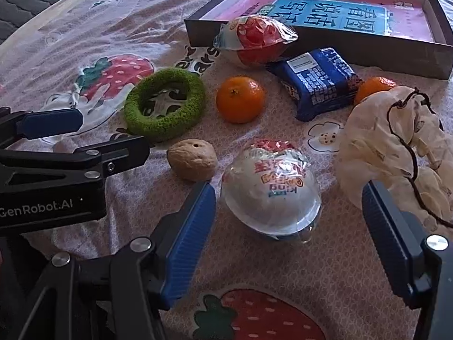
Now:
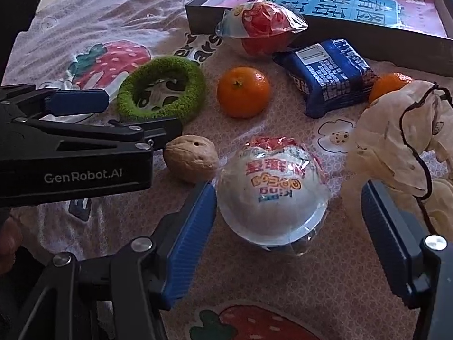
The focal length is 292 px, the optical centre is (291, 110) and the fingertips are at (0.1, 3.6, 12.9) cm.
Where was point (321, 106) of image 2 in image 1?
[310, 110]
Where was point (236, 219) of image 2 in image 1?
[244, 211]
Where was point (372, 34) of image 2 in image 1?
[360, 42]
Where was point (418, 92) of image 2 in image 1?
[400, 95]
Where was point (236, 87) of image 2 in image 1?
[233, 95]
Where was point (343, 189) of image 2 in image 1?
[331, 184]
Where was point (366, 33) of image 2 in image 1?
[354, 41]
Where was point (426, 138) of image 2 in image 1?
[408, 135]
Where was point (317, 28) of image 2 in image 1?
[307, 38]
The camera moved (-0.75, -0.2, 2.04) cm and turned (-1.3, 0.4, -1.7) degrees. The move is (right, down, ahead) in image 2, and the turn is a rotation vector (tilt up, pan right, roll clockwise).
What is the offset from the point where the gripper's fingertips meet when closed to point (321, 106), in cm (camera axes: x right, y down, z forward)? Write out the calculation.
Same point in image 1: (310, 110)
Lens distortion: small
Without the rotation = (310, 110) rotated by (1.3, -0.4, 1.7) degrees = (308, 104)
Disparity in x = 308 − 321 = -13 px
Pixels from centre = 308 − 291 = 17 px
Depth = (focal length × move right − pixels from centre × move ahead) ÷ disparity = (292 × (-0.75) − 17 × 2.04) ÷ (-13) = (-219 − 34.68) ÷ (-13) = -253.68 ÷ (-13) = 19.5 cm
Right of the camera = (x − centre x) × depth ÷ focal length = (321 − 291) × 19.5 ÷ 292 = 2.0 cm
Down from the camera = (y − centre y) × depth ÷ focal length = (106 − 110) × 19.5 ÷ 292 = -0.3 cm
Offset = (right, down, depth) − fingertips = (2.0, -0.3, 19.5) − (0.1, 3.6, 12.9) = (1.9, -3.9, 6.6) cm
Would closing now pinch that exact spot? no
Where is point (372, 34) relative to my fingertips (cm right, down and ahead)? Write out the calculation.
Same point in image 1: (360, 42)
Lens distortion: too large to triangulate
Depth ≈ 25.1 cm
Right of the camera ≈ 7.4 cm
Down from the camera ≈ -6.8 cm
Offset = (right, down, depth) − fingertips = (7.4, -6.8, 25.1) − (0.1, 3.6, 12.9) = (7.3, -10.4, 12.2) cm
Would closing now pinch that exact spot? no
